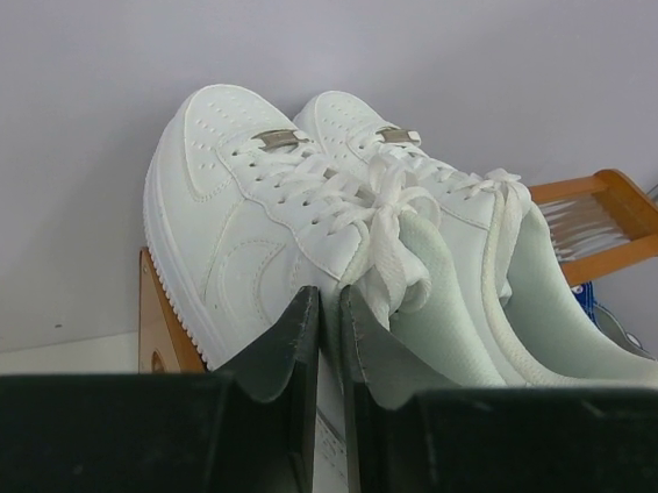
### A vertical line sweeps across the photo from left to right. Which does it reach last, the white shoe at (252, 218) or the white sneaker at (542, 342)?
the white sneaker

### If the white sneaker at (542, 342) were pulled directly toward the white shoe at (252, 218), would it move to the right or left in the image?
left

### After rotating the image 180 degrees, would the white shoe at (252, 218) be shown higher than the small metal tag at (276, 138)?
yes

